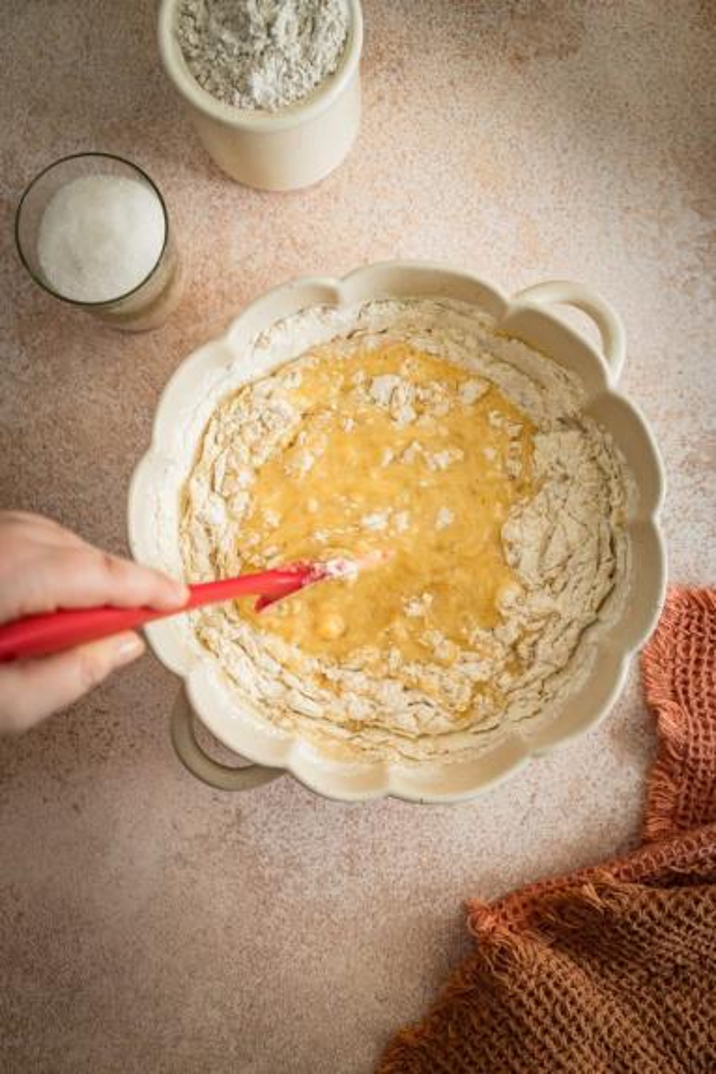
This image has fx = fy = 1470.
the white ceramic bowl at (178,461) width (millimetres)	271
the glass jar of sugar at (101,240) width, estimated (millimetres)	80
